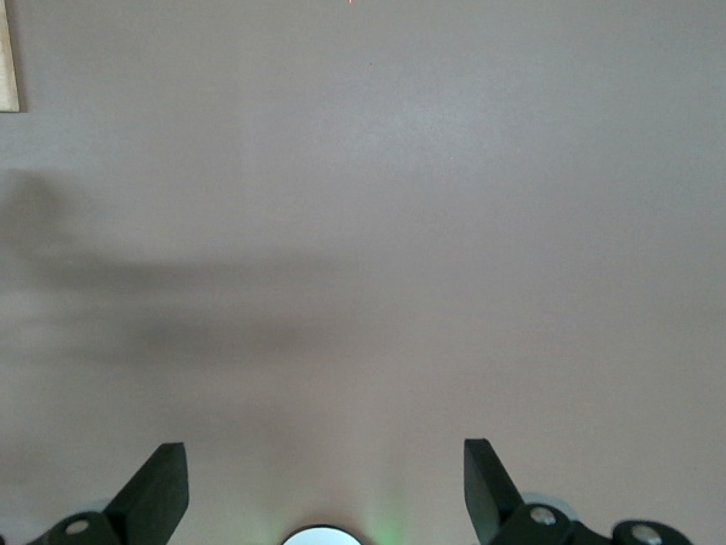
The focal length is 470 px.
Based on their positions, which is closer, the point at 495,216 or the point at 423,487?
the point at 495,216

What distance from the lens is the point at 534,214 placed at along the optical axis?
0.625m

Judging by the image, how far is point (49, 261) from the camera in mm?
620

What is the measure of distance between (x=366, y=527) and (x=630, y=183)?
0.623 meters

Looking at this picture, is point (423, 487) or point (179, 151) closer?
point (179, 151)

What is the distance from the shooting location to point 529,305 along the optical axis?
2.128 ft

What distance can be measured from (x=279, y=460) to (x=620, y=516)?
1.742 feet

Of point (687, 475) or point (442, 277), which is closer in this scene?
point (442, 277)

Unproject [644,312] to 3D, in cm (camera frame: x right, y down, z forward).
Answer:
(39.2, 5.6, 65.5)

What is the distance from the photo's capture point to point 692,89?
598mm

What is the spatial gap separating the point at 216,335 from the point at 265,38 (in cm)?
39.1

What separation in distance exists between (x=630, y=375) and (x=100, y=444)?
776 millimetres

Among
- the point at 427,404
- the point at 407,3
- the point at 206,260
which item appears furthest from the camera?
the point at 427,404

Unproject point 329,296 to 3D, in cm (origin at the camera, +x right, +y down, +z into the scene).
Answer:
(-4.6, 3.3, 64.0)

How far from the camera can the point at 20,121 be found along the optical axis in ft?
1.915

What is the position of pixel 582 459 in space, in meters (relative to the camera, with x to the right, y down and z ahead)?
(0.327, 0.280, 0.698)

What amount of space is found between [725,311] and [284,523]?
710 mm

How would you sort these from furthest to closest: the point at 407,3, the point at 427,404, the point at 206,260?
the point at 427,404 → the point at 206,260 → the point at 407,3

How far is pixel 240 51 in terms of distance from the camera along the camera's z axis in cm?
57.6

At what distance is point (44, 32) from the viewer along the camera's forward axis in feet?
1.854

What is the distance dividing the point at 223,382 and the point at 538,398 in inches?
17.76

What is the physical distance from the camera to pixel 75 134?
58.9 cm

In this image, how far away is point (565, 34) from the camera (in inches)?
22.89
